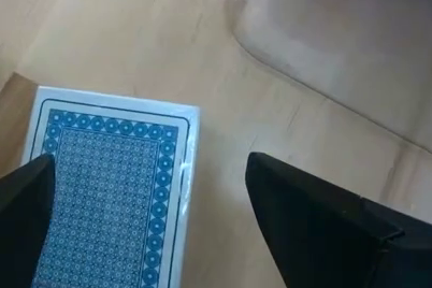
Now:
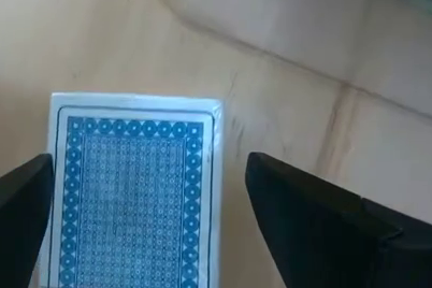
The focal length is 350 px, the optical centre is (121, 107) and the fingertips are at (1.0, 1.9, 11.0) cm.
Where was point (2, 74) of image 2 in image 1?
[63, 77]
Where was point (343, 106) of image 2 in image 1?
[404, 162]
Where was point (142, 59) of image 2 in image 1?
[202, 85]
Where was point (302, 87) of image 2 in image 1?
[362, 136]
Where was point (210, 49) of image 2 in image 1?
[272, 86]
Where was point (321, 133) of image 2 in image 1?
[380, 186]
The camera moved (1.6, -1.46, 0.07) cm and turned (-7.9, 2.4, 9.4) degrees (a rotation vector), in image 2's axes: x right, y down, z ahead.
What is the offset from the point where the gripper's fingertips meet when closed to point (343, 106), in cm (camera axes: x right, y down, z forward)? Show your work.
Same point in image 1: (404, 162)
Lens distortion: small
Without the rotation = (404, 162) rotated by (7.9, -2.4, -9.4) degrees = (381, 69)
Disparity in x = 381 - 343 = 38 px
Pixels from centre = 381 - 121 = 260 px
Depth = (focal length · move right - pixels from centre · move ahead) / disparity = (350 · 1.6 - 260 · 0.07) / 38 = (560 - 18.2) / 38 = 541.8 / 38 = 14.3 cm
Right of the camera = (x - centre x) · depth / focal length = (343 - 121) · 14.3 / 350 = 9.1 cm
Down from the camera = (y - centre y) · depth / focal length = (106 - 107) · 14.3 / 350 = 0.0 cm
From the fingertips = (right, down, depth) - fingertips = (9.1, 0.0, 14.3) - (1.0, 1.9, 11.0) = (8.1, -1.9, 3.3) cm
Between the fingers? no
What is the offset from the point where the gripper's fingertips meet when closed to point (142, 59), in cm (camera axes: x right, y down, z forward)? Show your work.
Same point in image 1: (202, 85)
Lens distortion: small
Without the rotation = (202, 85) rotated by (7.9, -2.4, -9.4) degrees = (180, 24)
Disparity in x = 180 - 142 = 38 px
Pixels from centre = 180 - 121 = 59 px
Depth = (focal length · move right - pixels from centre · move ahead) / disparity = (350 · 1.6 - 59 · 0.07) / 38 = (560 - 4.13) / 38 = 555.87 / 38 = 14.6 cm
Right of the camera = (x - centre x) · depth / focal length = (142 - 121) · 14.6 / 350 = 0.9 cm
Down from the camera = (y - centre y) · depth / focal length = (59 - 107) · 14.6 / 350 = -2.0 cm
From the fingertips = (right, down, depth) - fingertips = (0.9, -2.0, 14.6) - (1.0, 1.9, 11.0) = (-0.1, -3.9, 3.6) cm
Between the fingers? no
